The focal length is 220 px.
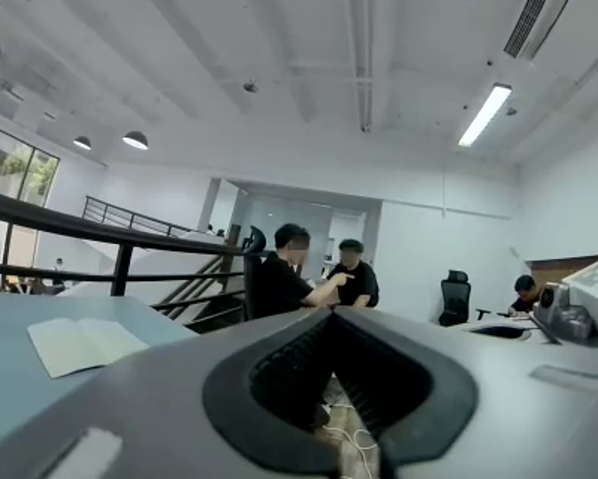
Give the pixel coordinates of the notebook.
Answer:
(82,342)

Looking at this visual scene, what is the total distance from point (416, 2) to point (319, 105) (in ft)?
8.332

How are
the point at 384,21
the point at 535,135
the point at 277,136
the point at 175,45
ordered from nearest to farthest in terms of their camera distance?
the point at 384,21 < the point at 535,135 < the point at 175,45 < the point at 277,136

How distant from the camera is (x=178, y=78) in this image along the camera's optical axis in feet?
11.432

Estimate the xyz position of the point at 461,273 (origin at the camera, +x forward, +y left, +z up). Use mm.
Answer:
(2890, -2382, -595)

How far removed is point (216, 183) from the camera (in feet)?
16.082

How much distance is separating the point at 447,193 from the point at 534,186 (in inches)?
60.44

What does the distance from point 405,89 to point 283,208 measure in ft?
13.566

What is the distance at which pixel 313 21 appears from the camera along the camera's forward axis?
6.369ft

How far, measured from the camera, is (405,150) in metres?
3.519

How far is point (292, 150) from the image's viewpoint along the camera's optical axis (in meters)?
4.105

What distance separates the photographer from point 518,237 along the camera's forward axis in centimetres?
286.2

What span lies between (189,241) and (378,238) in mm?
2964

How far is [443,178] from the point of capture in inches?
130.48

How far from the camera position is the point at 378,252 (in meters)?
3.565

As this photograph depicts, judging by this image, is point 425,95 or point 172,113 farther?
point 172,113

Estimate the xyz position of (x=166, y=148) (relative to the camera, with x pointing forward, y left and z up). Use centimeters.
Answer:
(494.3, 331.9, 208.3)
